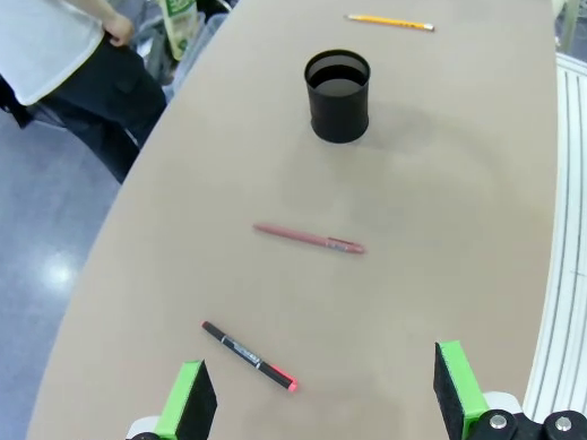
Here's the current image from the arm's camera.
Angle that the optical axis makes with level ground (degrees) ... 65 deg
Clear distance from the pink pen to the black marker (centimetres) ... 13.1 cm
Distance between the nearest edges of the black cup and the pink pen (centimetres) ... 13.2 cm
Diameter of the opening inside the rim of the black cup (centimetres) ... 7.6 cm
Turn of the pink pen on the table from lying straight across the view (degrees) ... 17 deg
